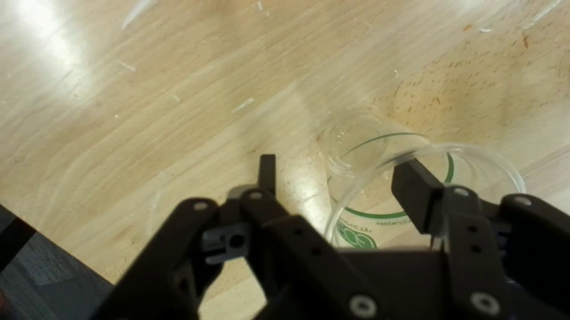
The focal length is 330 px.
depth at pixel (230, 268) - 28.7 centimeters
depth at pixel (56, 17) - 19.0 centimeters
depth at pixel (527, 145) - 26.0 centimeters
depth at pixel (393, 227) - 28.5 centimeters
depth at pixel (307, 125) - 23.2 centimeters
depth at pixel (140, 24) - 19.5 centimeters
